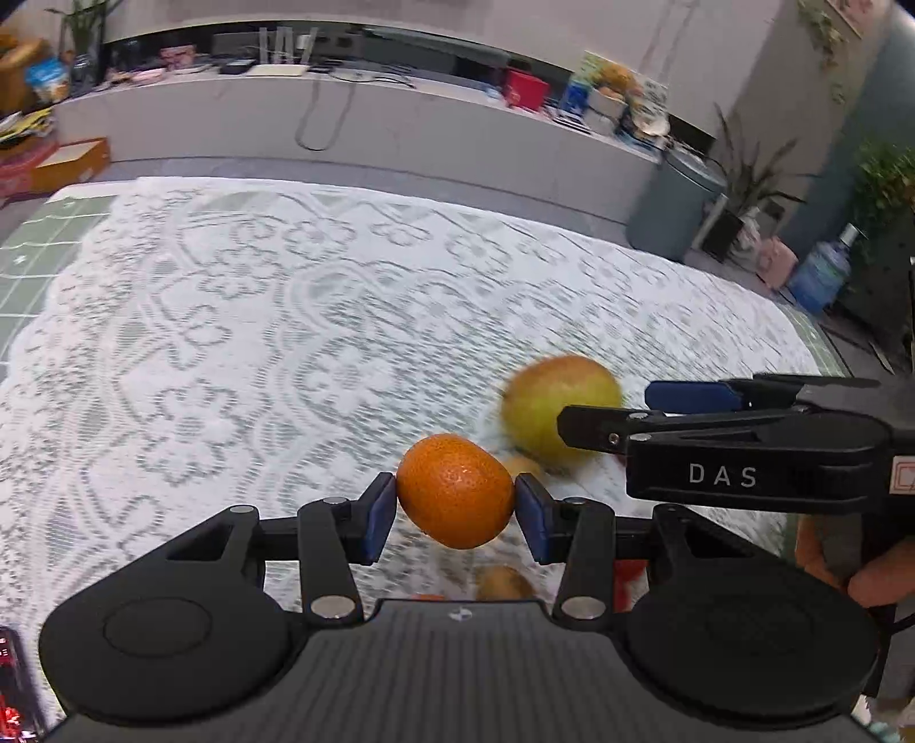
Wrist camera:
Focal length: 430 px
Is the gripper opening of 0.082 m too narrow to fit around the orange @ (456, 491)?
a) No
b) Yes
a

To reach where the orange @ (456, 491) sits, must the yellow fruit @ (538, 393) move closer to the camera or farther from the camera?
a) farther
b) closer
b

